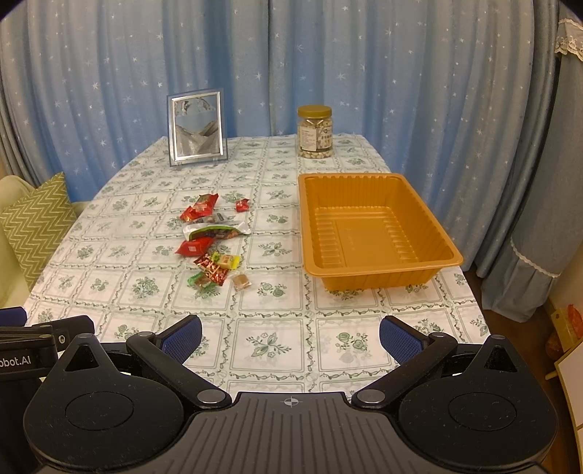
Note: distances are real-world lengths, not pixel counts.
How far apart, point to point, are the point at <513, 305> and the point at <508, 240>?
About 0.345 m

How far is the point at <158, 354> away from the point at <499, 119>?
About 1.387 m

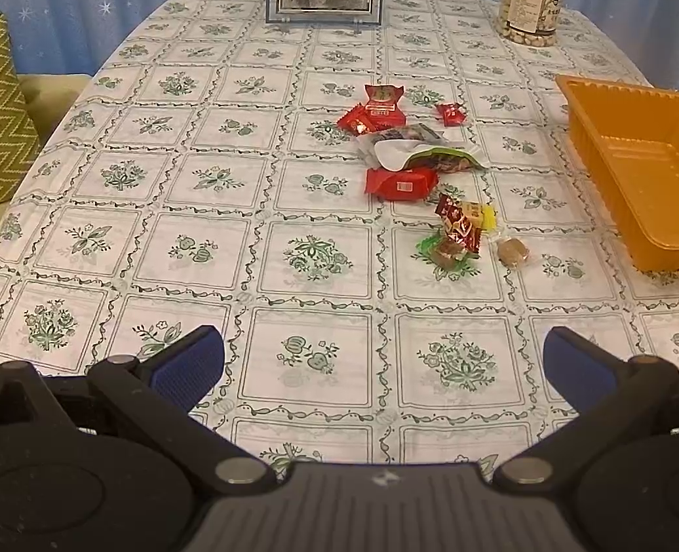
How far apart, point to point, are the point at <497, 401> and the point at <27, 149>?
About 1.001 m

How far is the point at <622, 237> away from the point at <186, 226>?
About 0.390 m

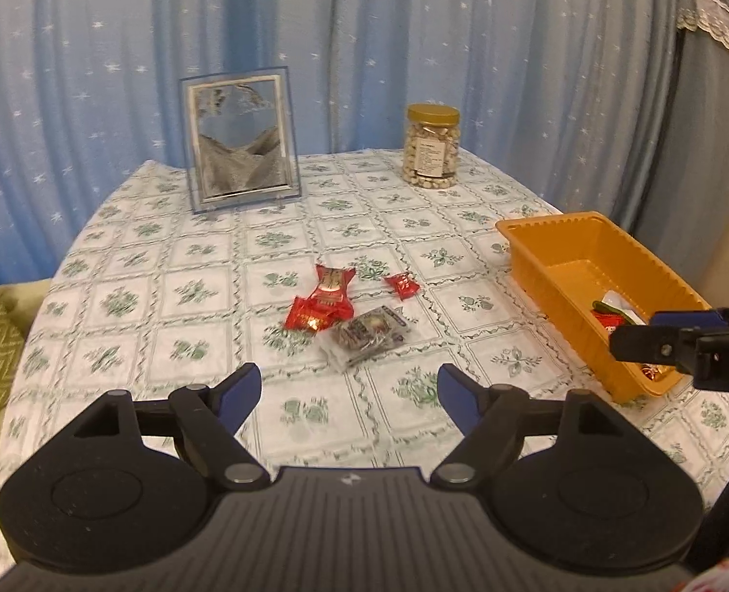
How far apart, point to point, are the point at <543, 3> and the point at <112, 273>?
About 1.146 m

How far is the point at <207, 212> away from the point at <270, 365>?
About 0.323 m

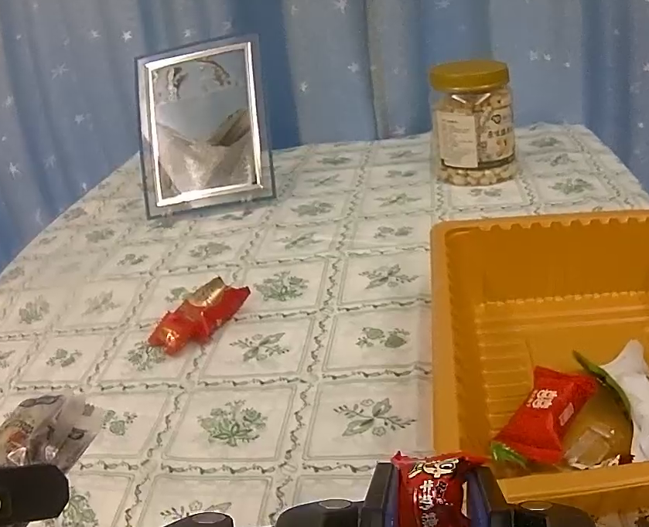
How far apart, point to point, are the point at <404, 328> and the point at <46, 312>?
About 0.401 m

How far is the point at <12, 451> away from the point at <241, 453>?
About 0.197 m

